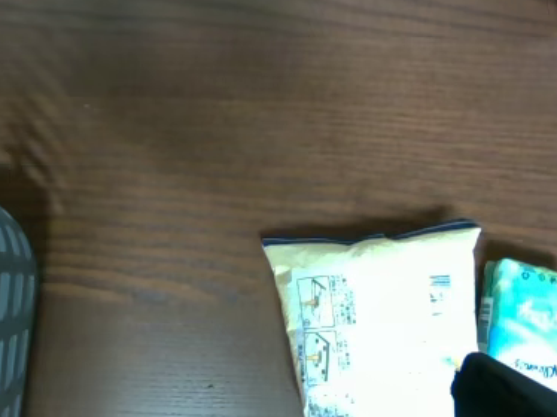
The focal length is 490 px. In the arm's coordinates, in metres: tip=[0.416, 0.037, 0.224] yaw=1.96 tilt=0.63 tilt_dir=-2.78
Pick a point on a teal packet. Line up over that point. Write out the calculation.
Teal packet: at (532, 297)
Where the gripper would land: (208, 320)
Gap right in the picture ≈ 0.199 m
Gap up in the picture ≈ 0.017 m
Picture right, in the arm's axes = (cos(yaw), sin(yaw)) = (cos(1.96), sin(1.96)) = (-0.379, 0.925)
Picture up, in the arm's axes = (-sin(yaw), cos(yaw)) = (-0.925, -0.379)
Move = gap right × picture right + gap up × picture up = 0.199 × (-0.379, 0.925) + 0.017 × (-0.925, -0.379) = (-0.091, 0.178) m
New position = tip + move = (0.416, 0.037) + (-0.091, 0.178) = (0.325, 0.215) m
Length of the move = √((-0.091)² + 0.178²) = 0.200 m
Lined up before moving (within 0.02 m)? 0.200 ≥ 0.02, so no
